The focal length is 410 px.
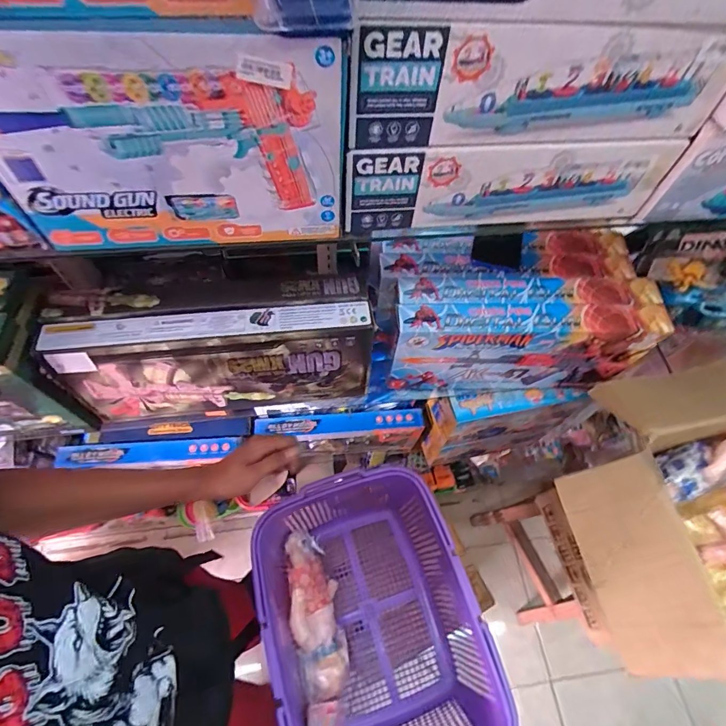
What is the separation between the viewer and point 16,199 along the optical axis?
0.312 meters

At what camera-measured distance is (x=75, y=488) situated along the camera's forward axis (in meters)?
0.475

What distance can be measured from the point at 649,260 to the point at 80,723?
2.849 feet

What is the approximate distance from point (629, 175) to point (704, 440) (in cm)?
49.2

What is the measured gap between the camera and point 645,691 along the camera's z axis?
46.40 inches

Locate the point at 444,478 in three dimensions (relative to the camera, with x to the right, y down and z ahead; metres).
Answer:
(0.265, 0.374, 1.349)

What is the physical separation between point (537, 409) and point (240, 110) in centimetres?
71.9

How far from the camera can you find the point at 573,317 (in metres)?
0.608

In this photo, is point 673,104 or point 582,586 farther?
point 582,586

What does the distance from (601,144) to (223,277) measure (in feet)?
2.460

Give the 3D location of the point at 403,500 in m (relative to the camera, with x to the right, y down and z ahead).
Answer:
(0.080, 0.275, 0.825)

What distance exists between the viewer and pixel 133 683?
1.090 feet

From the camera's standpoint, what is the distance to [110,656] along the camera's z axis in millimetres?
325

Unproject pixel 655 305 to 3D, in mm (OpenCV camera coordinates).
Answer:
(442, -88, 626)

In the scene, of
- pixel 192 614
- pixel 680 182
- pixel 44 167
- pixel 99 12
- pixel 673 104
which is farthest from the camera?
pixel 192 614

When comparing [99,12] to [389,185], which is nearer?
[99,12]

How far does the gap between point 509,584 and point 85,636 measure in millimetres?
1348

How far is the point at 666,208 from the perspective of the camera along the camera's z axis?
1.315ft

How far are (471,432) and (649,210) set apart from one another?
0.508 metres

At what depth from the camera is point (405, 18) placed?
25.3cm

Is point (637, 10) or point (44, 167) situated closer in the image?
point (637, 10)

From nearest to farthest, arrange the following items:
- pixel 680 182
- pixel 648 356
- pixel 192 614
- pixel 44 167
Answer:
pixel 44 167
pixel 680 182
pixel 192 614
pixel 648 356

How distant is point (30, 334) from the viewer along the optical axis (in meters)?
0.532
